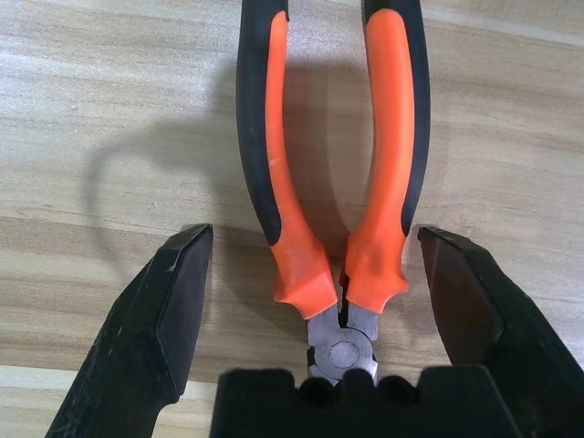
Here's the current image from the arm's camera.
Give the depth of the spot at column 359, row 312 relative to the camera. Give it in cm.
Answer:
11.5 centimetres.
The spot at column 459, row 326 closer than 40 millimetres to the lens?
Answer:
No.
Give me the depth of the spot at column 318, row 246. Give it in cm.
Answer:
11.1 centimetres.
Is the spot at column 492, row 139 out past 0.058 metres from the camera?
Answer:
Yes.
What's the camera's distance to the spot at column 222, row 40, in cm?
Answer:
11.1 centimetres.
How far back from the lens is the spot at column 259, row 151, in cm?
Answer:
10.2 centimetres.
